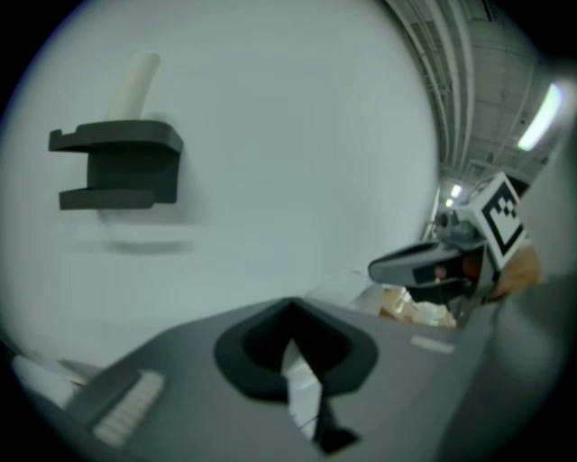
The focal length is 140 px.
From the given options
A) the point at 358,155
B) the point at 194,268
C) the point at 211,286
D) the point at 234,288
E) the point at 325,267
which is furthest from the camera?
the point at 325,267

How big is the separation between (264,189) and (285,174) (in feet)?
0.17

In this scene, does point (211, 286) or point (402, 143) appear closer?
point (211, 286)

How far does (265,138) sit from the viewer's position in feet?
0.70

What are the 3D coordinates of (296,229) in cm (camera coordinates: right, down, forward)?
(1.5, -0.7, 32.7)

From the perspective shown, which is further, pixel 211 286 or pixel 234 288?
pixel 234 288

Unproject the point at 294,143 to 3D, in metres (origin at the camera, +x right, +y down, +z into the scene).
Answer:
(0.009, -0.180, 0.244)

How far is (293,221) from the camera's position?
313 mm

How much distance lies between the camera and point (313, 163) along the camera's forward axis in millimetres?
284

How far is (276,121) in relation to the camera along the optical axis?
20.9 centimetres

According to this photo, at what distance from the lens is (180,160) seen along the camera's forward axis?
159 millimetres

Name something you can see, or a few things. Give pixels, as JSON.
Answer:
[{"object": "lid", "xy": [347, 290]}]

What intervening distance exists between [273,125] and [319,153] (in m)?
0.12

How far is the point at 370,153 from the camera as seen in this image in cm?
38.4

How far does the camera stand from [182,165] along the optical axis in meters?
0.16

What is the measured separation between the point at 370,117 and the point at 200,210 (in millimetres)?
555

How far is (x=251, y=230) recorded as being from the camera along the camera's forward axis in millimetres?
266

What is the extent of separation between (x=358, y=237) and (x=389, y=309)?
0.41m
